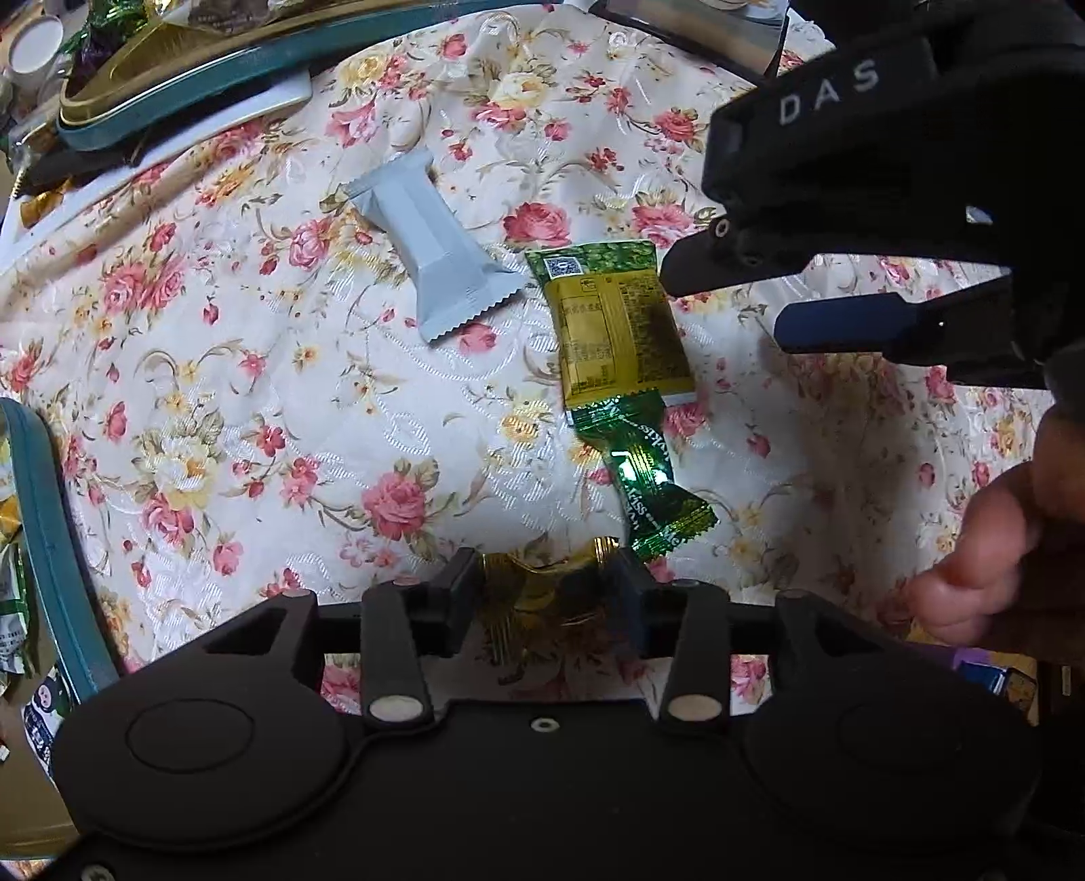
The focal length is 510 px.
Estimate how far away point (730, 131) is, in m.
0.07
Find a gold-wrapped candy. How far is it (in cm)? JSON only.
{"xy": [536, 597], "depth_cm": 16.4}
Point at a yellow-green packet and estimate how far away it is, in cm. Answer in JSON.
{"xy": [614, 326], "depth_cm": 17.7}
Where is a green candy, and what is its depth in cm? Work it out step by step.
Pixel: (648, 482)
Endpoints: (609, 398), (679, 545)
Span in the image = √((679 − 609)² + (545 − 398)²) = 163 px
Actual span ≈ 5.6 cm
Depth = focal length × actual span ÷ span in the image = 510 × 5.6 ÷ 163 = 17.5 cm
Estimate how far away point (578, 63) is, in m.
0.21
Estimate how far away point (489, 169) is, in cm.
19.5
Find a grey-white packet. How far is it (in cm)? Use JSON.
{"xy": [438, 255], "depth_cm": 16.5}
